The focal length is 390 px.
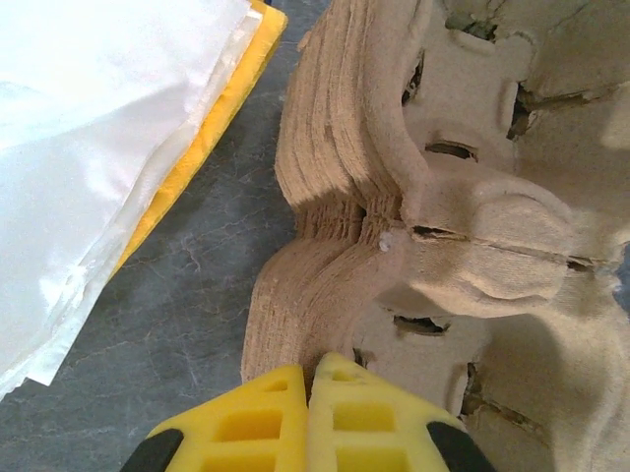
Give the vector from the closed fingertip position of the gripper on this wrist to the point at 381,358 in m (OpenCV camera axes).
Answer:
(0.025, 0.010, 0.049)

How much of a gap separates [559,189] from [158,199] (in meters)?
0.15

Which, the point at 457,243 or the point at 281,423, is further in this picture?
the point at 457,243

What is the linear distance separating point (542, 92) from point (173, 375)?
22.7cm

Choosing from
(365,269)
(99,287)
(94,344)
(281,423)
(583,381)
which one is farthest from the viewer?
(94,344)

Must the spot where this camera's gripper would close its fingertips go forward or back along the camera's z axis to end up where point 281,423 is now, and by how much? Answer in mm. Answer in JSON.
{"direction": "back", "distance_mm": 24}

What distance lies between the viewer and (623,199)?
11.2 centimetres

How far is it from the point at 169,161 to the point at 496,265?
0.13 meters

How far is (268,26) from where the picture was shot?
0.17 m

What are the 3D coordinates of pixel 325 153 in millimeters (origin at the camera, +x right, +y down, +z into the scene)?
(5, -26, 122)

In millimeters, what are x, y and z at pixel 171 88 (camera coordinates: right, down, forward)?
(-60, -64, 166)

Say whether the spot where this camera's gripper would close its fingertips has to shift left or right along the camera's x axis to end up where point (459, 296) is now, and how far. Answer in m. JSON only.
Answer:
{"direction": "right", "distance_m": 0.039}

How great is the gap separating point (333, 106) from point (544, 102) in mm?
86

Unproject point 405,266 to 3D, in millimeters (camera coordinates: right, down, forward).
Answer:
(25, 8, 102)

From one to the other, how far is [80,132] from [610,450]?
0.22 m

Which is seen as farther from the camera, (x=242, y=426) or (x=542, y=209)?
(x=542, y=209)

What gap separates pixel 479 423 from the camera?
5.76 inches

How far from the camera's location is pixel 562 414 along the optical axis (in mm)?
122

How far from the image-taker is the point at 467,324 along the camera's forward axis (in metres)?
0.15

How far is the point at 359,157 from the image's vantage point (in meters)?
0.10

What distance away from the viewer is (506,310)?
10.9cm

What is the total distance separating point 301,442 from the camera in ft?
0.19

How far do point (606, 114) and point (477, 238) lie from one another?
2.63 inches

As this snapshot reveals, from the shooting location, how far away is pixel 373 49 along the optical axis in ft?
0.31

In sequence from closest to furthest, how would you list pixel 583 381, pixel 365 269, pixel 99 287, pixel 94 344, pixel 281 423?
pixel 281 423 → pixel 365 269 → pixel 583 381 → pixel 99 287 → pixel 94 344

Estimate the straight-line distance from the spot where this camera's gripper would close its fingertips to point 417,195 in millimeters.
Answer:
52

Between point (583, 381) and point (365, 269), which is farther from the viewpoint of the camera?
point (583, 381)
